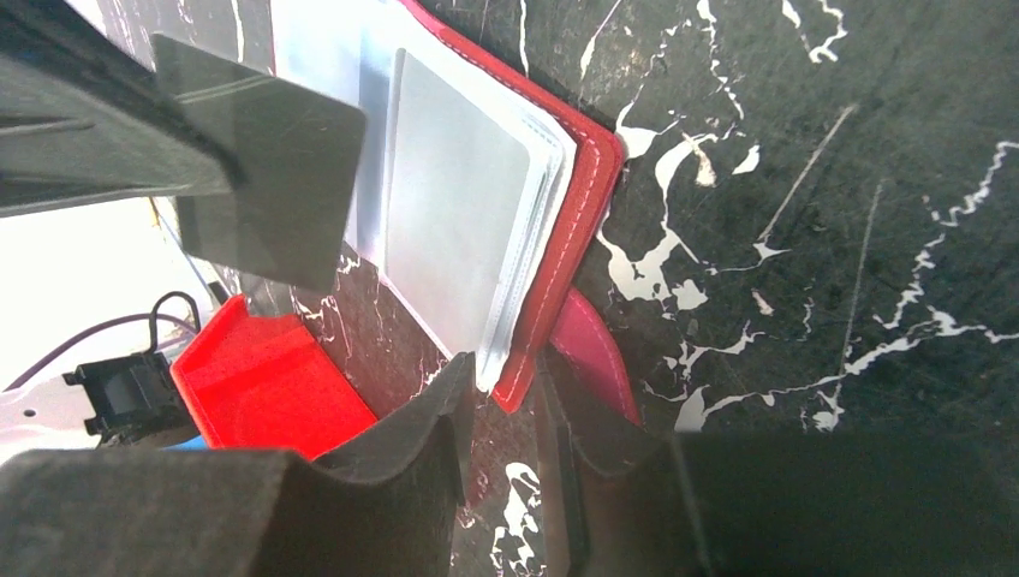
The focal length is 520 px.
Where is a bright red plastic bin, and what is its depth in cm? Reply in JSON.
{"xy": [270, 397], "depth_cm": 28.8}
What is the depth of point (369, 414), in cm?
29.4
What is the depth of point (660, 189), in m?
0.10
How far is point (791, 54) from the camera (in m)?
0.08
